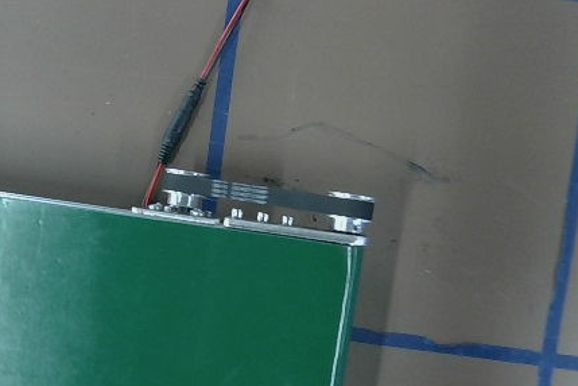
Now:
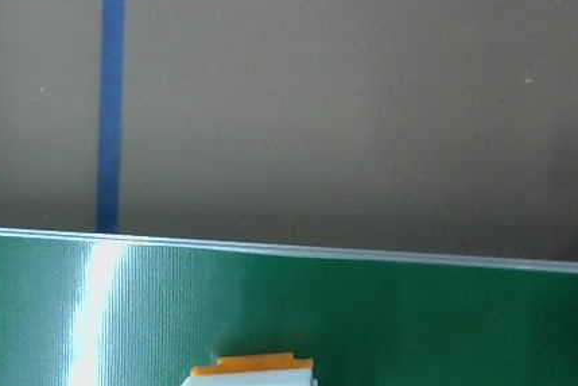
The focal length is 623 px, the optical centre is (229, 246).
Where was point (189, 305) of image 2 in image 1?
out of view
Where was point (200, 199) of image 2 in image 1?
out of view
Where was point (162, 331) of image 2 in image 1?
out of view
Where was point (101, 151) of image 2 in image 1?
out of view
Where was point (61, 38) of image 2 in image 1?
out of view
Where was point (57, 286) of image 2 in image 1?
out of view
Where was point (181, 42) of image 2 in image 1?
out of view
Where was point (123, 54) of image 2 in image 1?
out of view
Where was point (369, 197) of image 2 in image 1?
[13, 163]
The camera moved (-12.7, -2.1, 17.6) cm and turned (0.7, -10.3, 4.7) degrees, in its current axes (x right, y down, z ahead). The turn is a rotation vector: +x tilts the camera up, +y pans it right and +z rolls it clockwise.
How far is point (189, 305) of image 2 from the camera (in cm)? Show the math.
In image 1: out of view, so can't triangulate
Depth ≈ 20.0 cm
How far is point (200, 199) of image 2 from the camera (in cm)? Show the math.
In image 1: out of view, so can't triangulate
Depth ≈ 26.6 cm
